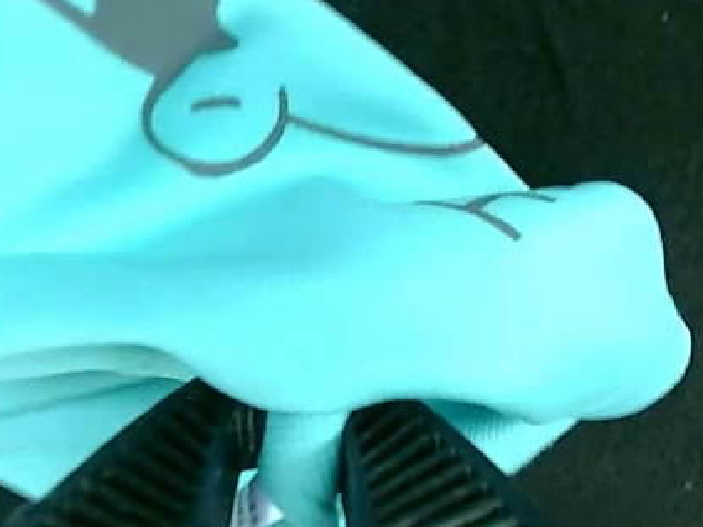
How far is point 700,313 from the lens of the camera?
17.4 cm

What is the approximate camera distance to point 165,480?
0.322 feet

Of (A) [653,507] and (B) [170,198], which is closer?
(B) [170,198]

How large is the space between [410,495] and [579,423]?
103mm

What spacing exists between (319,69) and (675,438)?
0.13m

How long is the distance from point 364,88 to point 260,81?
0.02 m

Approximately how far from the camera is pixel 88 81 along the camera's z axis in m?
0.13

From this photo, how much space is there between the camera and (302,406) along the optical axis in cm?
11.4

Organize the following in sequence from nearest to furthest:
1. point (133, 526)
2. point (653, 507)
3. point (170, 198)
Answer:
point (133, 526) → point (170, 198) → point (653, 507)

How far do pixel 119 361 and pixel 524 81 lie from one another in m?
0.09

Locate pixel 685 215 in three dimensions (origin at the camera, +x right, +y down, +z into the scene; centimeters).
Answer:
(7.0, -1.0, 16.3)

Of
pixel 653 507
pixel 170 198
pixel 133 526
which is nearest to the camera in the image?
pixel 133 526

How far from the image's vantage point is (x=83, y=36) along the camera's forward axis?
0.428ft

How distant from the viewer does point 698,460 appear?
7.67 inches

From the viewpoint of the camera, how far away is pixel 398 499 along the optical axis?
0.323 ft

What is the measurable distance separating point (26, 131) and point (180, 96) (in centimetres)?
2.7

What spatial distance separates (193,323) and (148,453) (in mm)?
20

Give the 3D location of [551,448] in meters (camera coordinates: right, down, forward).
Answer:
(0.050, 0.046, 0.192)

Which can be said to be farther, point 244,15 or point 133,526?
point 244,15

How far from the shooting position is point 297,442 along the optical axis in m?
0.12

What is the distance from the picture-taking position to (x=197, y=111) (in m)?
0.13

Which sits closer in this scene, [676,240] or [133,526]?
[133,526]

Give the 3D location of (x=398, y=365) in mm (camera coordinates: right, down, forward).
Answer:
(7, 15, 116)
